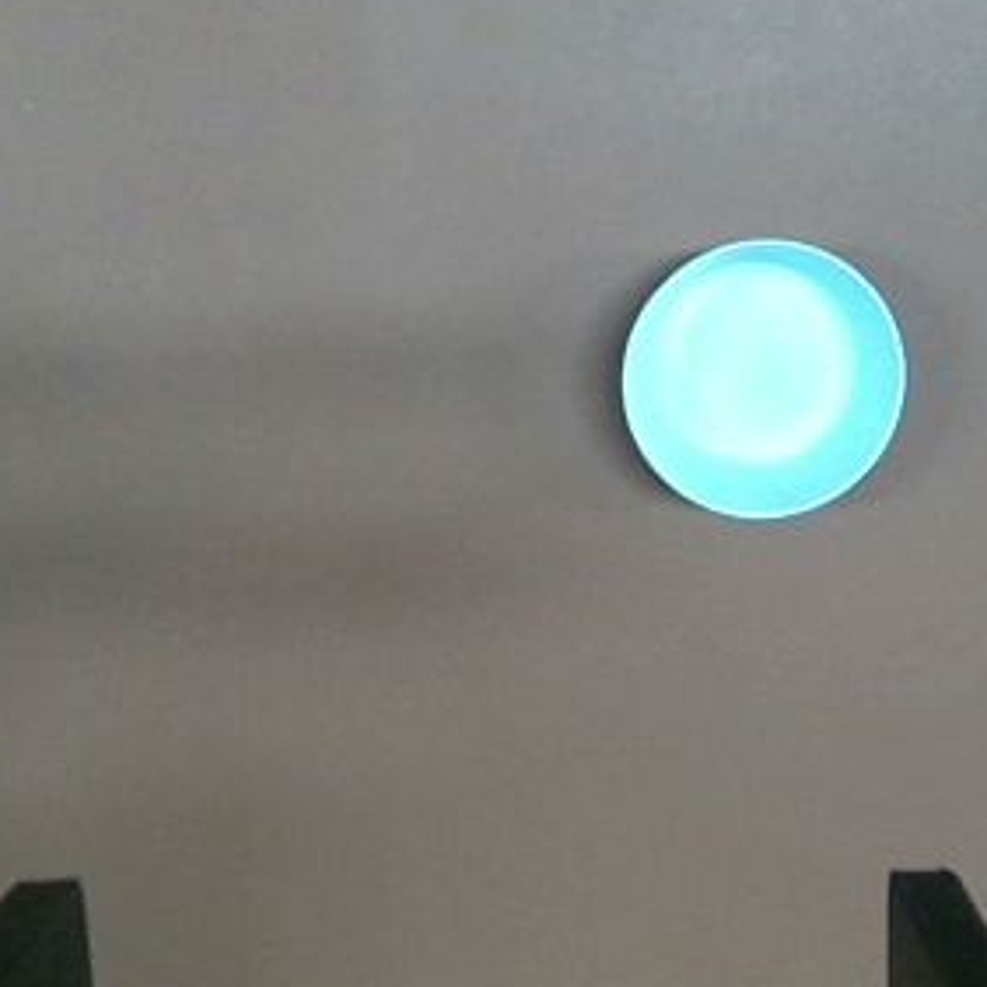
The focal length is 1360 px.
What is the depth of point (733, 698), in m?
0.644
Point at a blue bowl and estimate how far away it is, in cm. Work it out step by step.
Location: (761, 355)
Edges: (624, 378), (904, 378)
Size in the image = 904 - 624 = 280 px
True size: about 12.0 cm
Depth = focal length * true size / size in the image = 1360 * 12.0 / 280 = 58.3 cm
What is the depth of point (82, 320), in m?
0.613
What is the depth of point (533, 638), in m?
0.639
